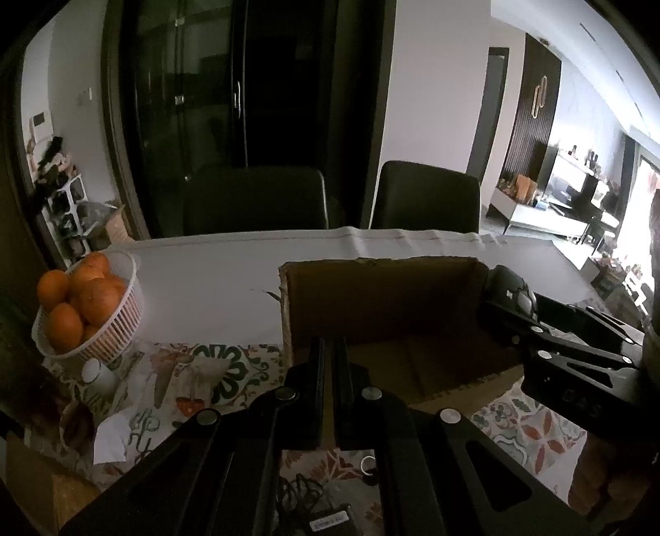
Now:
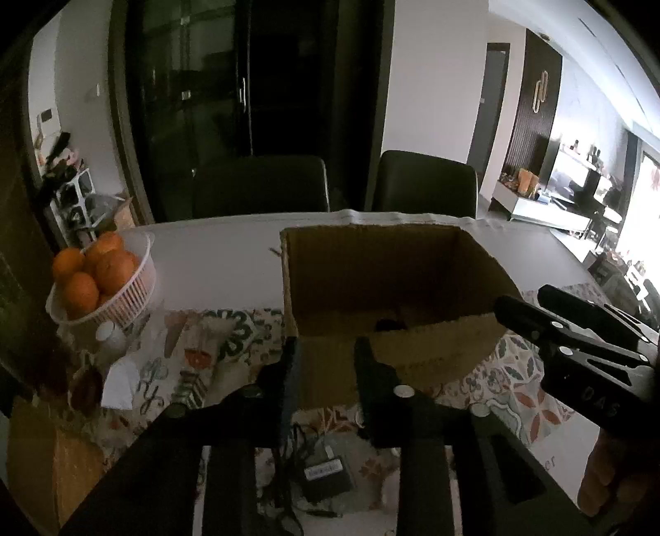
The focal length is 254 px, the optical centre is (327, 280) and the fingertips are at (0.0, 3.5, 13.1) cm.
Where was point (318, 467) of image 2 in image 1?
[323, 519]
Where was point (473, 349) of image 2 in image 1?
[487, 398]
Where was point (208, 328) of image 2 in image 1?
[200, 372]
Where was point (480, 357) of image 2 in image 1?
[491, 400]
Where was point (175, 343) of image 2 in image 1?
[166, 390]
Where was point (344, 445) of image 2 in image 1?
[348, 491]
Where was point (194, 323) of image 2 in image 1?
[185, 366]
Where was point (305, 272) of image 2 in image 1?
[305, 307]
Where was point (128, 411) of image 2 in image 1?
[122, 462]
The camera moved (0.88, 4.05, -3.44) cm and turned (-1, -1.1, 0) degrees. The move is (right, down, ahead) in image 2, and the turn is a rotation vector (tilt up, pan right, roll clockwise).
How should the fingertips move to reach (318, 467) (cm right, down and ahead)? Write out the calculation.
In image 1: (323, 519)
Lens distortion: too large to triangulate
Estimated depth: about 19.7 cm
Right of the camera: about -0.9 cm
Down from the camera: about 18.1 cm
Offset = (right, down, depth) - fingertips = (-0.9, 18.1, 19.7) - (0.0, 3.5, 13.1) = (-0.9, 14.6, 6.6) cm
Between the fingers? no
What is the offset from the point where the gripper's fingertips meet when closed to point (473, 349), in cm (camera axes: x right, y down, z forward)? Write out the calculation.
In image 1: (487, 398)
Lens distortion: too large to triangulate
Estimated depth: about 22.2 cm
Right of the camera: about 15.0 cm
Down from the camera: about 7.1 cm
Offset = (right, down, depth) - fingertips = (15.0, 7.1, 22.2) - (0.0, 3.5, 13.1) = (15.0, 3.6, 9.1) cm
Between the fingers? no
